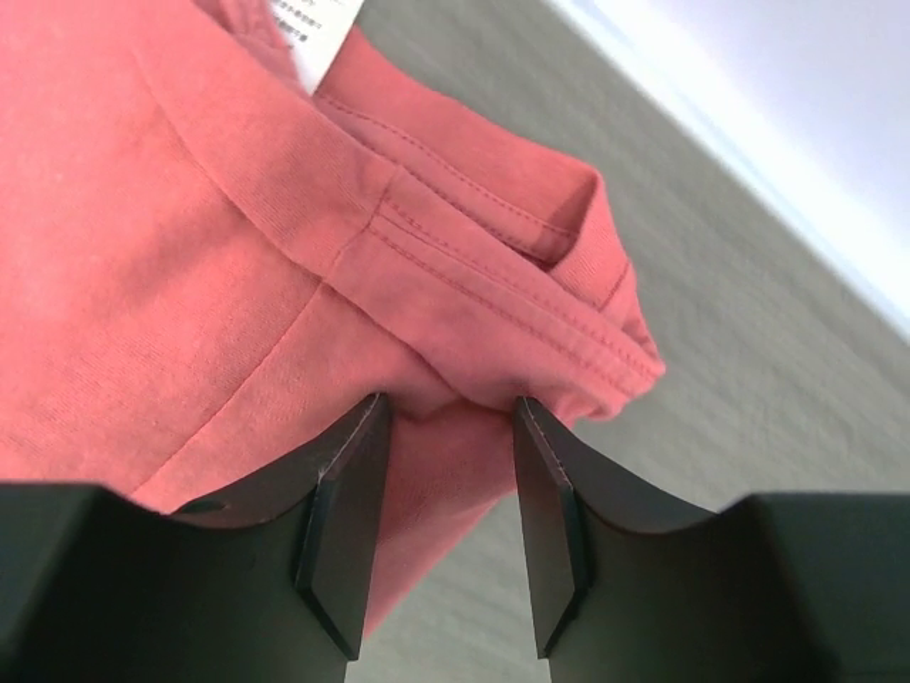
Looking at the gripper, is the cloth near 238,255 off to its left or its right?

left

